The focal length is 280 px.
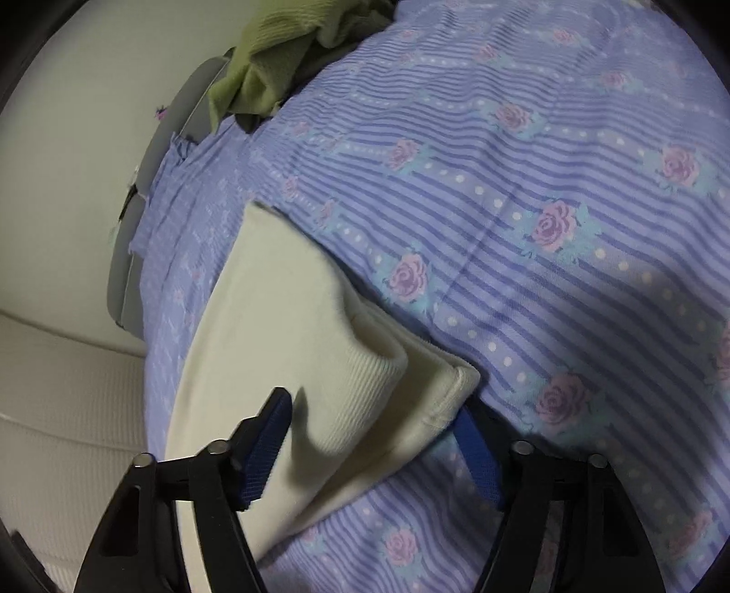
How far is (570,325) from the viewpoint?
0.072 metres

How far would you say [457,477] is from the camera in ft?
0.278

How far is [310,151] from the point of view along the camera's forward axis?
8.77 inches

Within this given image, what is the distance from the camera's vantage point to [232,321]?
220 mm

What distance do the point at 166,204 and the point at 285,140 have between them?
3.379 feet

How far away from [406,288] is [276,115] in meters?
0.417

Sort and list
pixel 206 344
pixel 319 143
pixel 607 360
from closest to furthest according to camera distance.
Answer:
pixel 607 360
pixel 319 143
pixel 206 344

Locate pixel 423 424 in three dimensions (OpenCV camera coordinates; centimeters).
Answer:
(2.1, 4.5, 9.1)

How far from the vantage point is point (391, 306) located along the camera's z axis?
0.406 ft

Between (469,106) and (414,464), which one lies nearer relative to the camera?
(414,464)

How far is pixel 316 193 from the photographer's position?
0.194m

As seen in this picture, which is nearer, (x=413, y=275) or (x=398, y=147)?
(x=413, y=275)

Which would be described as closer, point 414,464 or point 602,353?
point 602,353

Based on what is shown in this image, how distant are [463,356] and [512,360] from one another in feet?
0.061

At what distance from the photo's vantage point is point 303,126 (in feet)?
0.842

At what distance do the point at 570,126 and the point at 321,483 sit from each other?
0.190m

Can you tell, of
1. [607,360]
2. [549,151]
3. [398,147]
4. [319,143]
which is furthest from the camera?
[319,143]

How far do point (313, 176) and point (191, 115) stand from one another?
141.1 centimetres

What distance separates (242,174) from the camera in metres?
0.375

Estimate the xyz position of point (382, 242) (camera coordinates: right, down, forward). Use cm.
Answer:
(0.9, -2.6, 13.6)

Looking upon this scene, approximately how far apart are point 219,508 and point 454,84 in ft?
0.718

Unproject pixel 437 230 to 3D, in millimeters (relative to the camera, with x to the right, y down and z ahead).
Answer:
(31, -28, 116)

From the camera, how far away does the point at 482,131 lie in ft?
0.362
